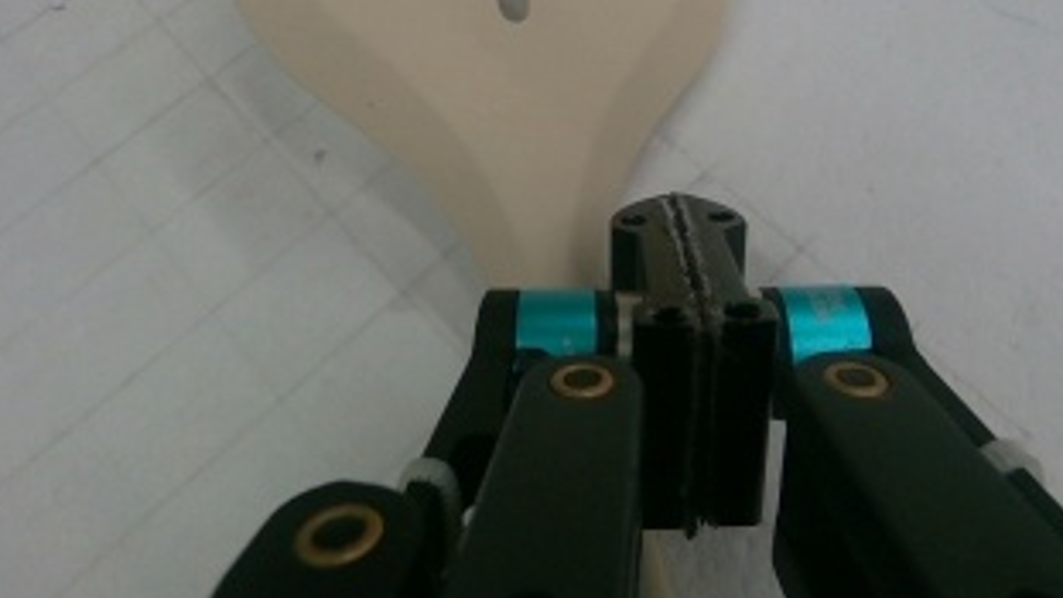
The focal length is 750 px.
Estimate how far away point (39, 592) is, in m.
0.101
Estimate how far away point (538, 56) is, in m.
0.096
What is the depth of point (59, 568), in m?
0.102
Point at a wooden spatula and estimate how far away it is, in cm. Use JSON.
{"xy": [517, 107], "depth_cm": 9.5}
